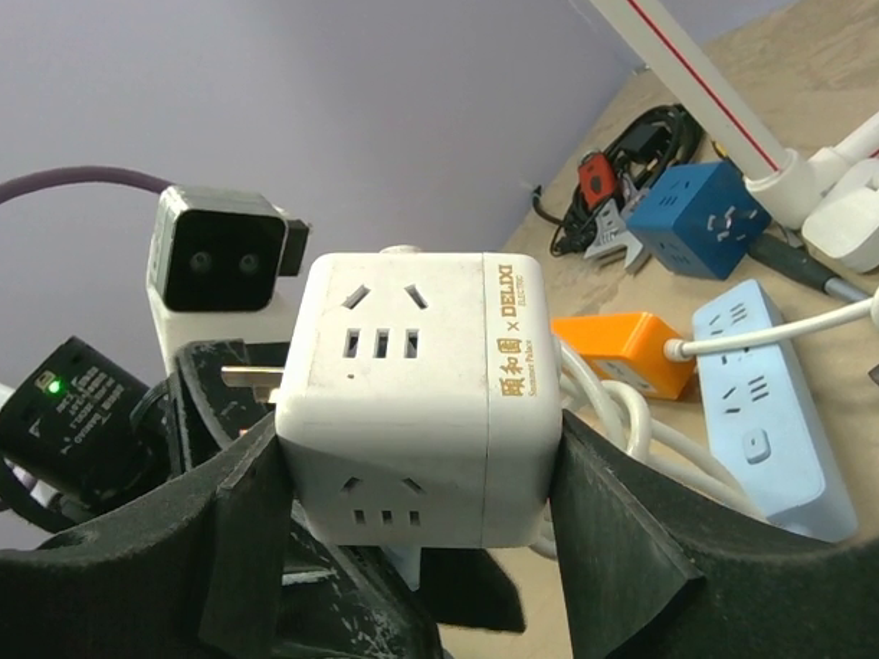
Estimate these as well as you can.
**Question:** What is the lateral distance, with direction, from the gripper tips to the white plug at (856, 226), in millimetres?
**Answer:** 229 mm right

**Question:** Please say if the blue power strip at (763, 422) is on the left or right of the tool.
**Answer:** right

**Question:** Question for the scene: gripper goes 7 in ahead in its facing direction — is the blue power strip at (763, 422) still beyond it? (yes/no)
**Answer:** no

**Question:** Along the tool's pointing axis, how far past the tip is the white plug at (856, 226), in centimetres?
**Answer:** about 17.9 cm

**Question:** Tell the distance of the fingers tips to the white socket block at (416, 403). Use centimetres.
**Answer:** about 2.9 cm

